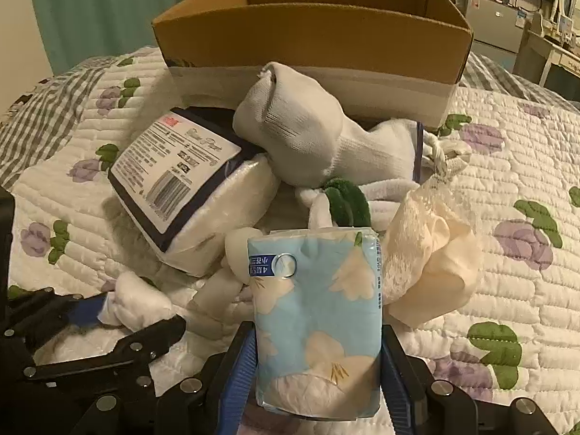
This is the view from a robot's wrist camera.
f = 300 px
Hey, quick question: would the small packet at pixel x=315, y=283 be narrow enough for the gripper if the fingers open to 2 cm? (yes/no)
No.
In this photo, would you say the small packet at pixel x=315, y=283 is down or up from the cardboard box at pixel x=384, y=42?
Down.
